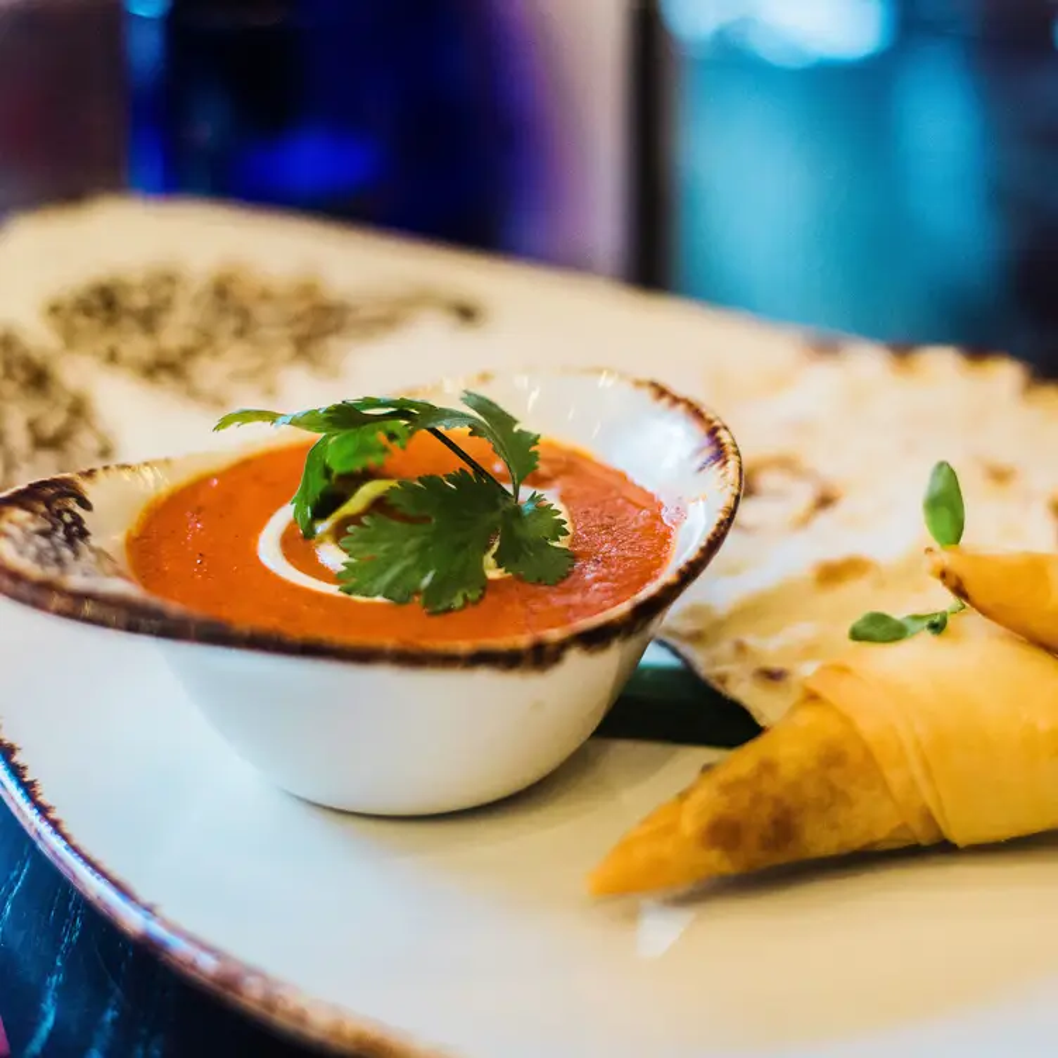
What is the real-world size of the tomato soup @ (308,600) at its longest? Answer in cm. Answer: 7.8cm end to end.
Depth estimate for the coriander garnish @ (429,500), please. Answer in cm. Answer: About 26.4cm.
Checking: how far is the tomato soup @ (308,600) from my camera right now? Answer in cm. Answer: Approximately 25.9cm.
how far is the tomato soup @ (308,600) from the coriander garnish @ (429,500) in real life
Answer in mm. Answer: Somewhere around 22mm.
